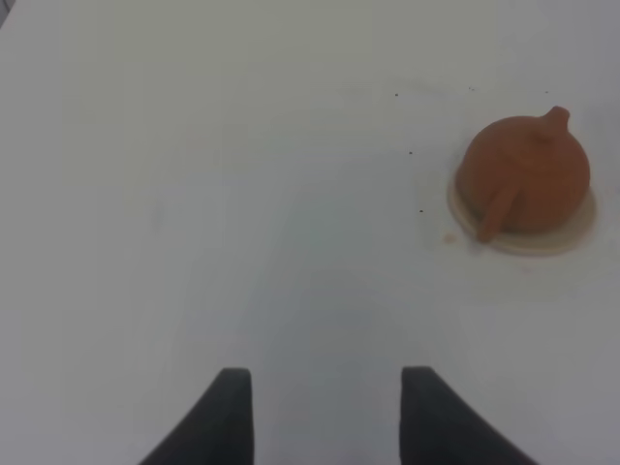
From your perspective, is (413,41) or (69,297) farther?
(413,41)

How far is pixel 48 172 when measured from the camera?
0.488m

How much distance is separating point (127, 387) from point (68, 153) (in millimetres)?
223

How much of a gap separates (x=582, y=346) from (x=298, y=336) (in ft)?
0.587

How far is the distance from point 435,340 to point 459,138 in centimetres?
18.3

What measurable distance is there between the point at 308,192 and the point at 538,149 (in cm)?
16.7

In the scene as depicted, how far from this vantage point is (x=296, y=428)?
1.165 feet

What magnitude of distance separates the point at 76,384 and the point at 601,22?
534 millimetres

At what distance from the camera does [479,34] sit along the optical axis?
551 millimetres

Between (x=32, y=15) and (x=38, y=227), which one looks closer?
(x=38, y=227)

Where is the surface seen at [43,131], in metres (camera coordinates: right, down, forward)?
(-0.231, -0.085, 0.517)

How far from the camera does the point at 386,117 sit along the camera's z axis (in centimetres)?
50.0

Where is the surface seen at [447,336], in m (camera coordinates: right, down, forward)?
(0.089, 0.069, 0.382)

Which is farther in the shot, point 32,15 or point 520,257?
point 32,15

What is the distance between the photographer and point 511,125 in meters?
0.420

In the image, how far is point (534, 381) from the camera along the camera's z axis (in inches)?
14.26

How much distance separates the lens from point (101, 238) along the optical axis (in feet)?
1.458

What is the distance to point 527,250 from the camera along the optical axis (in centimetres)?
41.6

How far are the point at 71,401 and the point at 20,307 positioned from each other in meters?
0.086

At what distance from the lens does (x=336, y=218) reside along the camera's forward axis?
44.3cm

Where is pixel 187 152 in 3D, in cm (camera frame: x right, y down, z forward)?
(-10.1, -6.4, 49.0)
